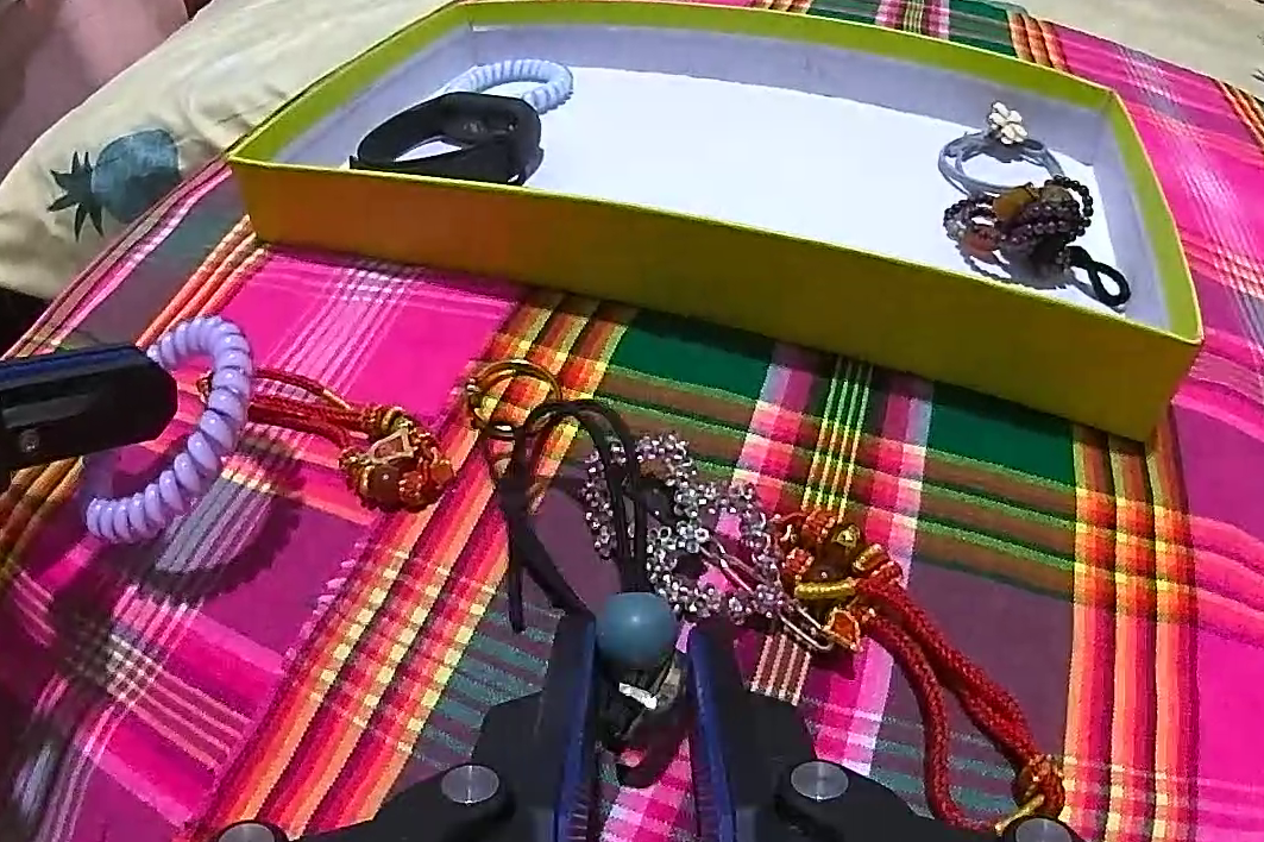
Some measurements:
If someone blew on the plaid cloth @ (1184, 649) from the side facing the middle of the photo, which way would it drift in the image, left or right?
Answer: right
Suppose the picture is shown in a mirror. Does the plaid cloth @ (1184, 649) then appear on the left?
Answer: yes
